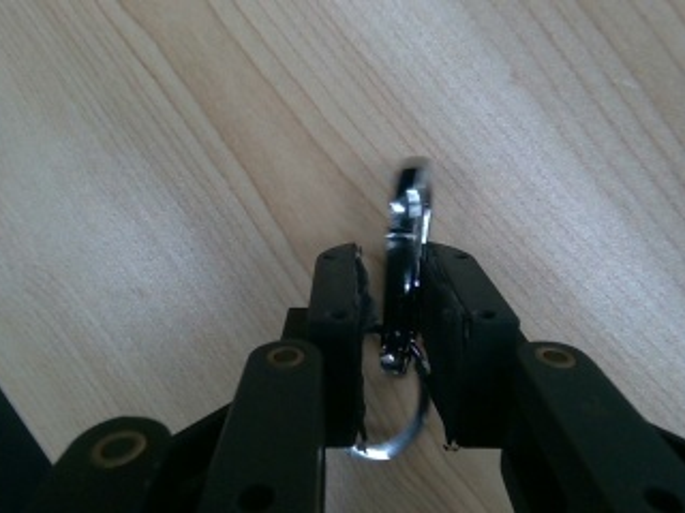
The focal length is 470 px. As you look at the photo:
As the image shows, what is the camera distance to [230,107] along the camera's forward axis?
119 millimetres

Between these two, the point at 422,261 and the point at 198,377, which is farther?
the point at 198,377

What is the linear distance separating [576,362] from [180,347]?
93 millimetres

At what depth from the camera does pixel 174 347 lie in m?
0.121

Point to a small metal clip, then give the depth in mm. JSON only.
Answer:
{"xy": [412, 214], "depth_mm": 100}

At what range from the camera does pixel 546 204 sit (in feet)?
0.359

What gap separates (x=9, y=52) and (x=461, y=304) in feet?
0.445

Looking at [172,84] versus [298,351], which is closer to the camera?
[298,351]

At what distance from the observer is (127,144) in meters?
0.122

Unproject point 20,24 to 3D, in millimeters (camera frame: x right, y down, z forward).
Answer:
(-86, -62, 125)

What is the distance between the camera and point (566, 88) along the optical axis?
0.108 metres

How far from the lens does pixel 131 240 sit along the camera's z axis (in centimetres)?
12.2

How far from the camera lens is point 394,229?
96 mm

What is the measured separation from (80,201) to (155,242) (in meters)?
0.024

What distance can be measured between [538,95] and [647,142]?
0.027 meters

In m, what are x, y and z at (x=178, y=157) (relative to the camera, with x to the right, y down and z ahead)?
(-0.042, -0.026, 0.120)

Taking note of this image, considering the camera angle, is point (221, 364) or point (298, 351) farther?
point (221, 364)

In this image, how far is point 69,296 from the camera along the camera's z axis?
124 mm
